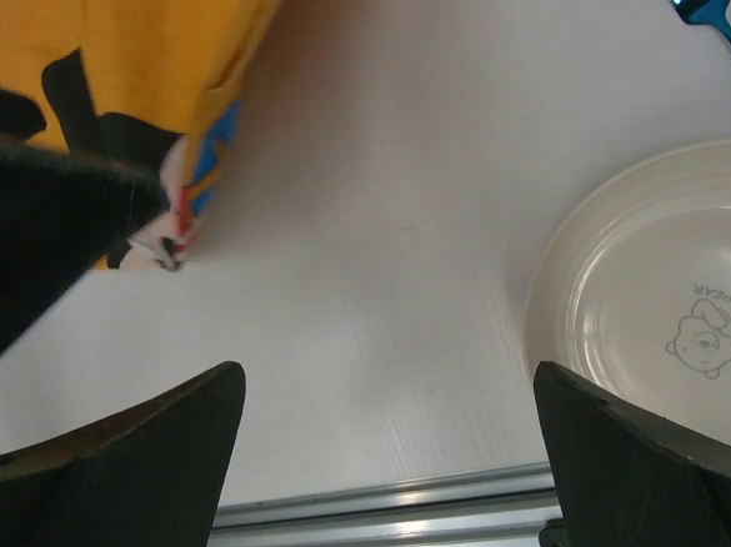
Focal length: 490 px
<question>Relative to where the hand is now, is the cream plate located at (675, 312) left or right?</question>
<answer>Right</answer>
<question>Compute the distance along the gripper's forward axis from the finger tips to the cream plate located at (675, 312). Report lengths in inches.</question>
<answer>Around 3.5 in</answer>
